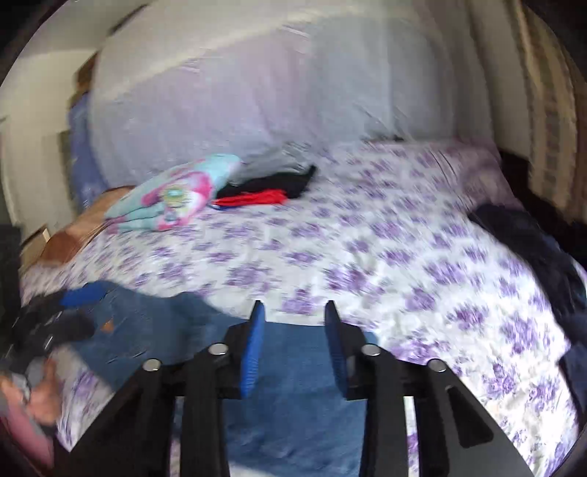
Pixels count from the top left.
Which sits in front relative to the camera, pixel column 311, row 128 or pixel column 179, row 280? Answer: Pixel column 179, row 280
Could you estimate how far pixel column 474, row 151 is from the camera? Answer: 529 mm
Pixel column 244, row 238: more than 800 mm from the lens or not? Yes or no? Answer: No
Between pixel column 486, row 290 and pixel column 372, row 142, which is at greater depth? Answer: Pixel column 372, row 142
